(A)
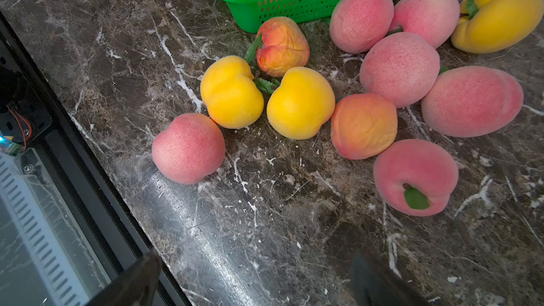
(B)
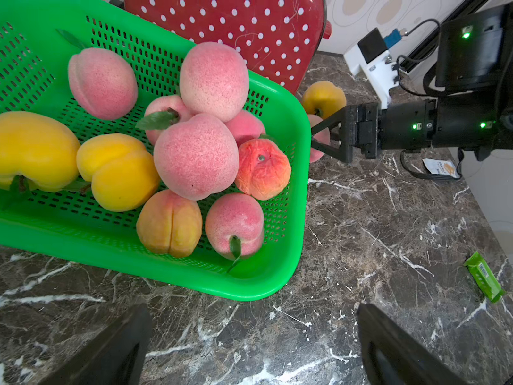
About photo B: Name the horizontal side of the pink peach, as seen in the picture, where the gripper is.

Right.

